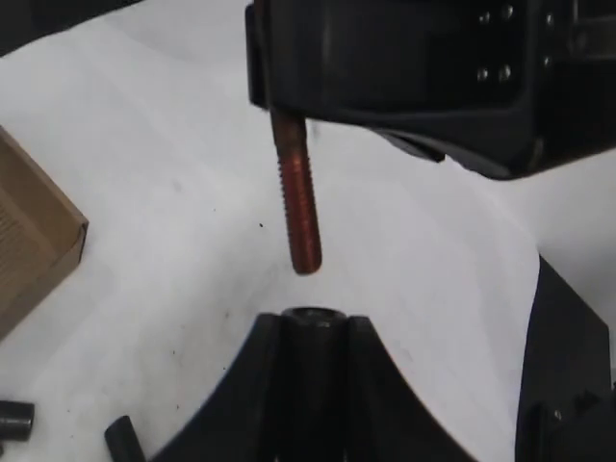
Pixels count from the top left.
Give the depth of the black sleeve at <310, 321> relative to the camera. Give it in centimeters. A rough figure will do. Number only. -> 10
Give me the direct distance from point <412, 364> to the black sleeve at <310, 321>. Give it in centimeters. A rough figure will do. Number only. -> 34
How much distance separates the camera from point <270, 276> (centimeters)? A rough figure will do. Number only. -> 39
Is the distance from the camera to point <268, 168> smaller than the distance from the camera to point <280, 345>? -> no
Tell which is farther away: point <412, 364> or point <181, 47>. -> point <181, 47>
How much distance separates the camera from point <425, 391> (centimeters)? A rough figure will do. Number only. -> 41
How far does point <408, 100> lie from the point of view of this shot (centimeters)? A rough figure will do. Number only. -> 12
